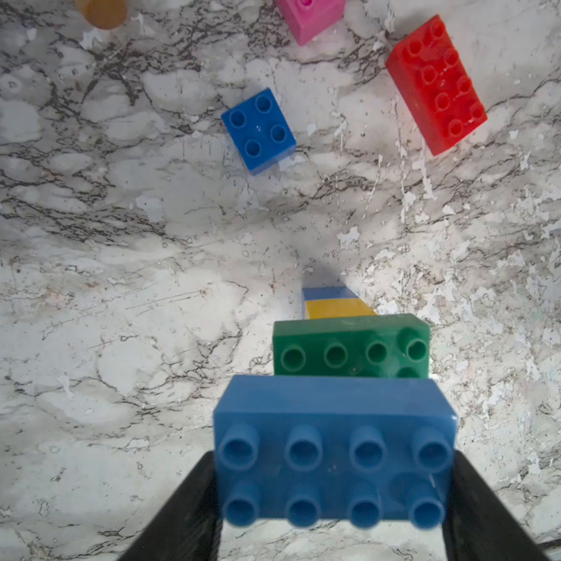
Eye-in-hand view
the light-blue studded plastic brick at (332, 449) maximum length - 0.051 m
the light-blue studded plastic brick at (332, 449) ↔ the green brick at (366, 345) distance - 0.045 m
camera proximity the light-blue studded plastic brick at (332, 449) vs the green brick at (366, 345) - the light-blue studded plastic brick
